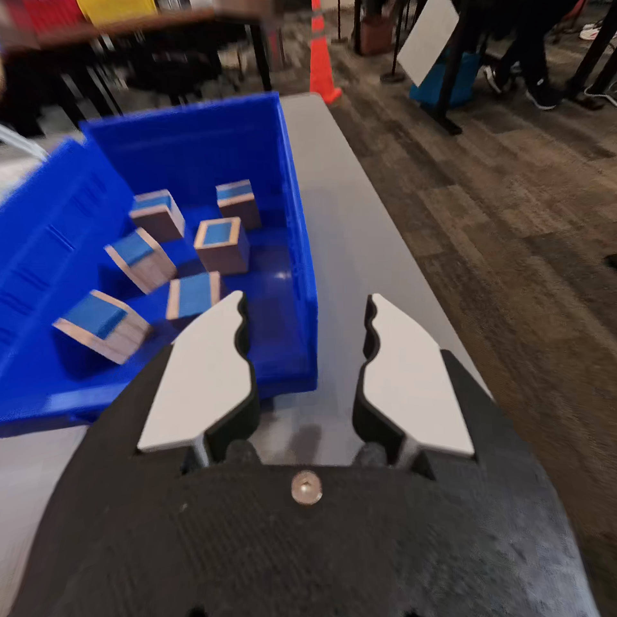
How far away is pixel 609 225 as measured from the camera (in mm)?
1205

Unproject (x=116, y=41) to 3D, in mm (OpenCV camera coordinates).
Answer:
(-972, -1351, 1309)

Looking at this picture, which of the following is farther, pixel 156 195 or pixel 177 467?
pixel 156 195

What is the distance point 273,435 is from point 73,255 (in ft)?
0.766

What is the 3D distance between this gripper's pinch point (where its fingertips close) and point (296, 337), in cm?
7.8

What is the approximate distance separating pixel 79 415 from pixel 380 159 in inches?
79.55

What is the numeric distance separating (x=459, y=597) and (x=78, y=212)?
0.344 metres

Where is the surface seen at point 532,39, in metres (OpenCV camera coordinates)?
(1.540, -1.852, 1.784)

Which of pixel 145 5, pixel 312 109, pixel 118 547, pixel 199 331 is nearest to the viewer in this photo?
pixel 118 547

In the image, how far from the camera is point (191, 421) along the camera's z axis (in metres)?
0.066

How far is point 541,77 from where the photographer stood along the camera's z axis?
191.0 centimetres

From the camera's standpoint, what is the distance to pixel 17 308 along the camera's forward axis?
0.593 feet

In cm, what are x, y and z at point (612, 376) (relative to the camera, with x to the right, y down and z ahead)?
(97.9, 22.0, 83.4)

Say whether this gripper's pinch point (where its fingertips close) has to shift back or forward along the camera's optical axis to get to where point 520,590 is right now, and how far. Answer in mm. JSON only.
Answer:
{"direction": "back", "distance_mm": 106}

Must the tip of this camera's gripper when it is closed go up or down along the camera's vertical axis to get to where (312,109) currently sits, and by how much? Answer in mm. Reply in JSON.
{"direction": "up", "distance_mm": 386}

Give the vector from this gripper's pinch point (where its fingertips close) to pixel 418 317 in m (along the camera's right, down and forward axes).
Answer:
(0.093, 0.014, 0.073)

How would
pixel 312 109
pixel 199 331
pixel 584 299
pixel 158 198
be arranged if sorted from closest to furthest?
pixel 199 331 < pixel 158 198 < pixel 312 109 < pixel 584 299

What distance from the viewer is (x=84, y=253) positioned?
0.241m

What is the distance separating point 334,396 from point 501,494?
137 millimetres

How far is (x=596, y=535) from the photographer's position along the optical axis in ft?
2.086

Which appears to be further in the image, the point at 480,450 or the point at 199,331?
the point at 199,331

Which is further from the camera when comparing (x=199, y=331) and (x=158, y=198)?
(x=158, y=198)

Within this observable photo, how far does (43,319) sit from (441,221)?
1510 mm

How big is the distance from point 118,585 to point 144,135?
0.374 metres

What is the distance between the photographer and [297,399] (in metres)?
0.188

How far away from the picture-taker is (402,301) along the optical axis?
229 millimetres

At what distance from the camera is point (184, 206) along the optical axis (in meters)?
0.348
